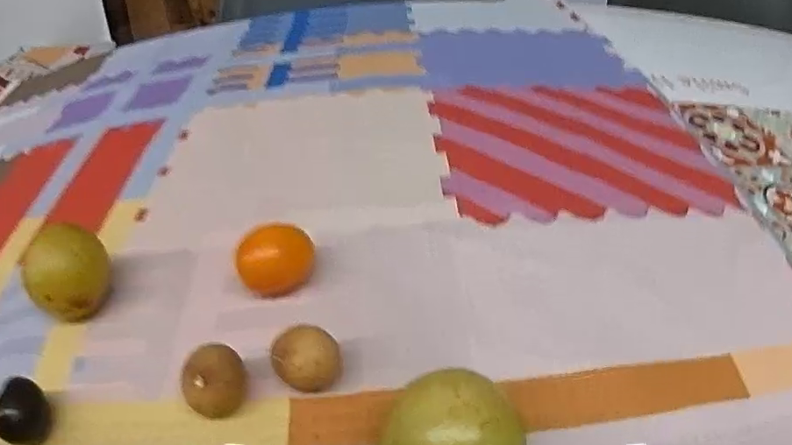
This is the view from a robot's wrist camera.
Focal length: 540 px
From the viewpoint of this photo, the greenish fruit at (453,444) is 6in away.
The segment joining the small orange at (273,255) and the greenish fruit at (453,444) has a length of 5in.
